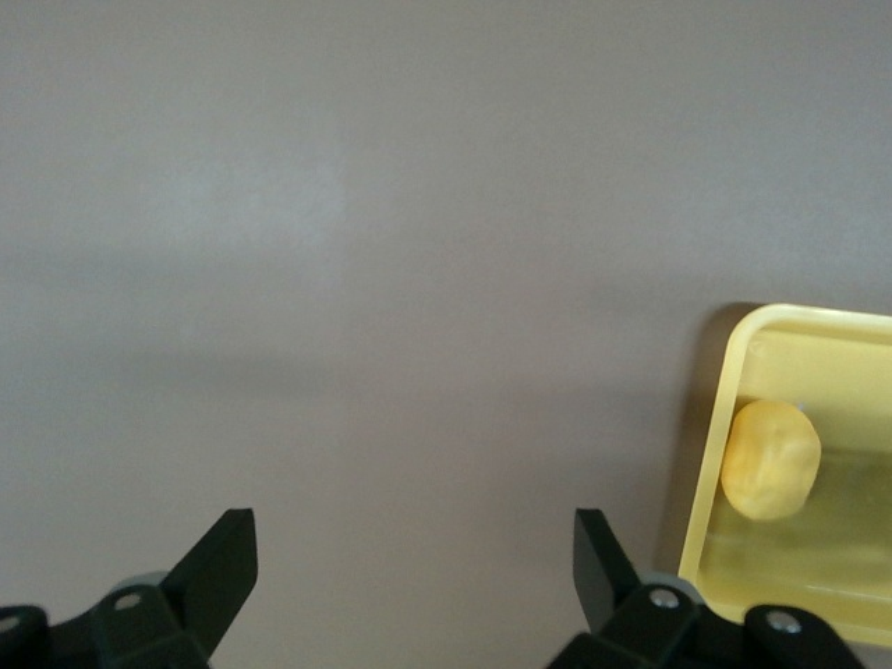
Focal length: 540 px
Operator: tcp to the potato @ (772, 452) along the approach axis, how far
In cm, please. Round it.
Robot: 24cm.
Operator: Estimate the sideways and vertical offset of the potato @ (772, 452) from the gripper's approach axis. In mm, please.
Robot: Right by 253mm, then down by 43mm.
